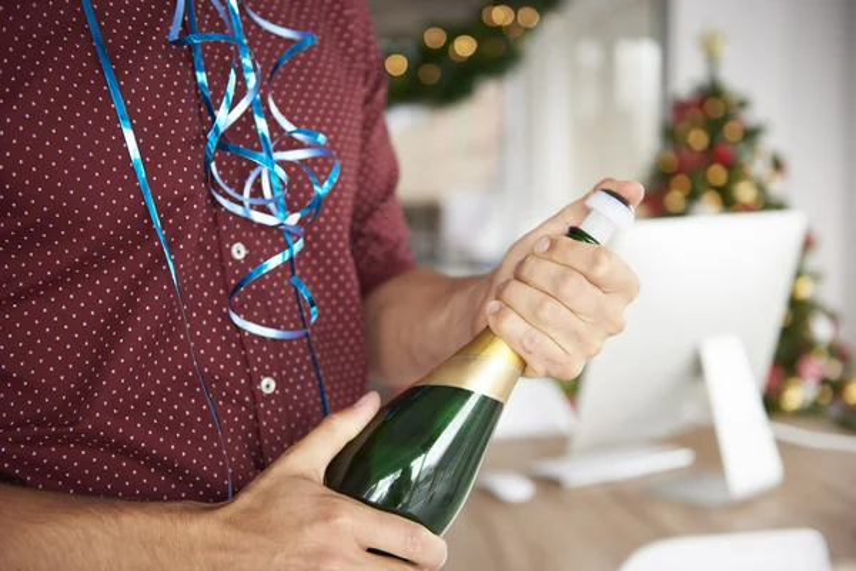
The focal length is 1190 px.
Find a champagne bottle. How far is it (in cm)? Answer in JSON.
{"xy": [448, 416], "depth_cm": 80.8}
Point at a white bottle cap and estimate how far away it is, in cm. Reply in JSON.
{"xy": [607, 216], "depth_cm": 76.4}
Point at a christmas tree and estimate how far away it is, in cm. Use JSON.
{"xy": [751, 184], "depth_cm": 256.9}
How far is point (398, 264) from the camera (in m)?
1.053
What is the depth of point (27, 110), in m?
0.773
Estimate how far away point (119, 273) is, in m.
0.808
